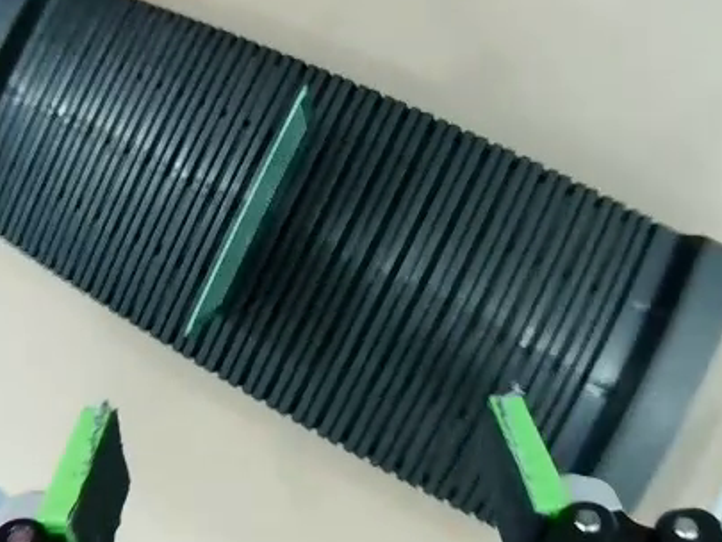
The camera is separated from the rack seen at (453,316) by 322 millimeters.
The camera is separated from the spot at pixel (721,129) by 324 millimeters.
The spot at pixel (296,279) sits 336 millimeters from the camera.
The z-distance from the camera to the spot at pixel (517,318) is 316 millimeters.
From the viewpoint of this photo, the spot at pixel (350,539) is 338 millimeters away.
